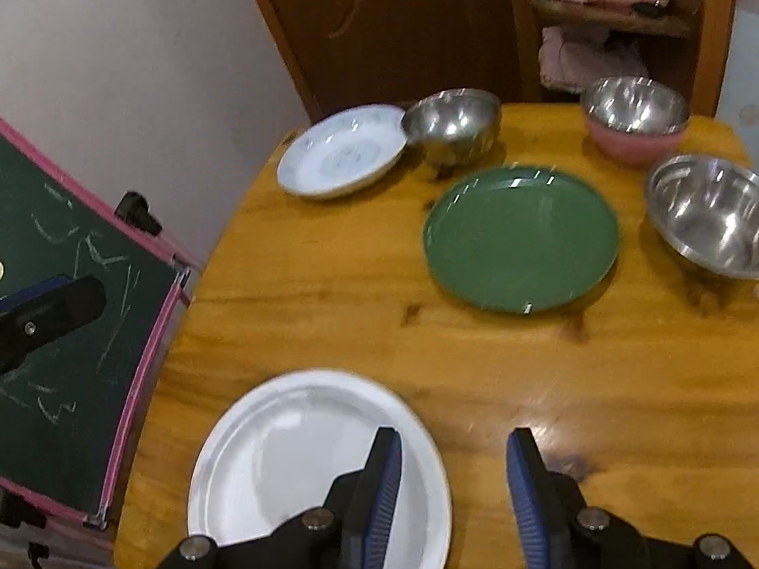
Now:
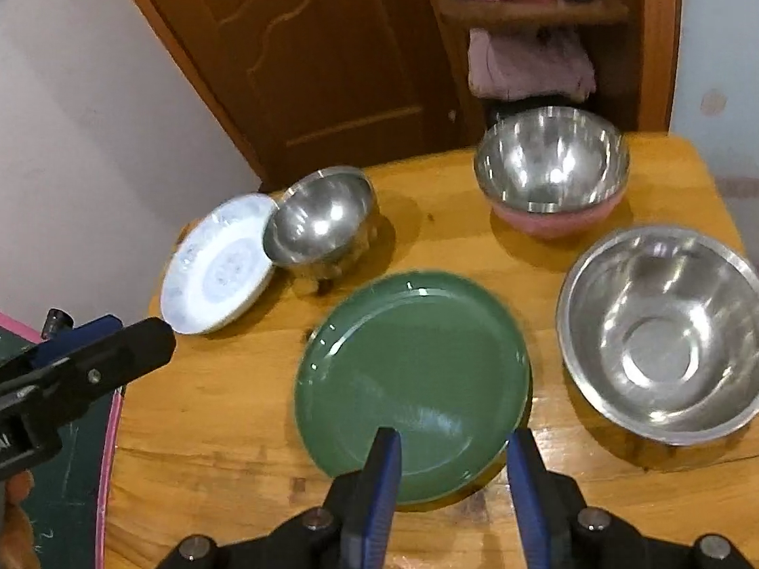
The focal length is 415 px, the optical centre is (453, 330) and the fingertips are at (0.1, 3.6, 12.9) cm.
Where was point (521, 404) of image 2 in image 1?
[613, 255]
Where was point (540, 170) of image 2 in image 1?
[624, 116]
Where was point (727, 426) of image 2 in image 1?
out of view
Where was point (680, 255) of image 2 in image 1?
[725, 178]
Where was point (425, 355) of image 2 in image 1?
[536, 219]
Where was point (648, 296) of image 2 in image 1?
[701, 206]
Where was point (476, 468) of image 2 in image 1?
[581, 288]
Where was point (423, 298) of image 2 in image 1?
[535, 183]
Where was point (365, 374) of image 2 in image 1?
[484, 228]
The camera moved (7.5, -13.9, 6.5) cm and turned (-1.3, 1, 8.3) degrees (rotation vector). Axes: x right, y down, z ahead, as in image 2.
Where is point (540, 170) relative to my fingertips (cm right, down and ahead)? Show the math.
Match in image 1: (624, 116)
Lens distortion: too large to triangulate
Depth by eye ~ 32.5 cm
Right of the camera ~ 7.3 cm
Down from the camera ~ -13.4 cm
Offset = (right, down, depth) - fingertips = (7.3, -13.4, 32.5) - (0.1, 3.6, 12.9) = (7.2, -17.0, 19.6) cm
Between the fingers? no
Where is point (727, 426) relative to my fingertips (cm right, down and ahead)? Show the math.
Match in image 1: out of view, so can't triangulate
Depth by eye ~ 19.2 cm
Right of the camera ~ 15.4 cm
Down from the camera ~ 5.4 cm
Offset = (right, down, depth) - fingertips = (15.4, 5.4, 19.2) - (0.1, 3.6, 12.9) = (15.3, 1.8, 6.3) cm
Between the fingers? no
